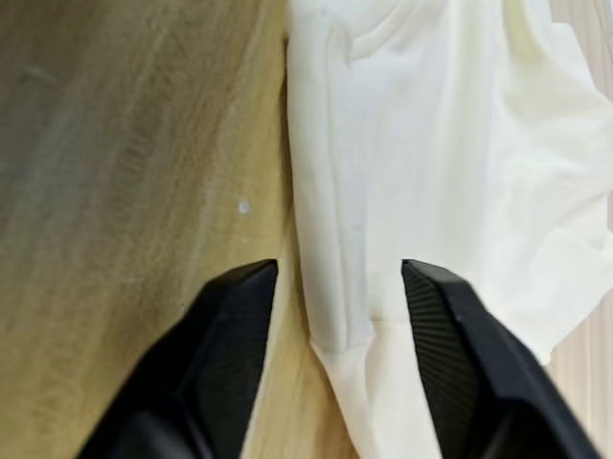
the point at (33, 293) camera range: 8.2cm.
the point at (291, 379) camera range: 12.7cm.
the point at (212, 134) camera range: 10.3cm.
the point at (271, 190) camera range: 11.9cm.
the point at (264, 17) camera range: 11.5cm.
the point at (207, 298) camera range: 6.7cm.
